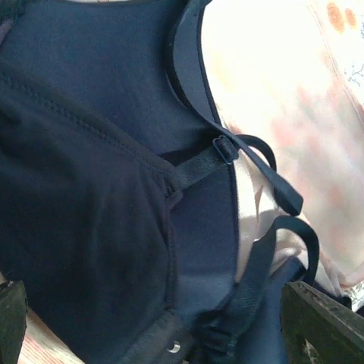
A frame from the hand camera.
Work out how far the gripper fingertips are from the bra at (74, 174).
Estimated at 2.3 inches.
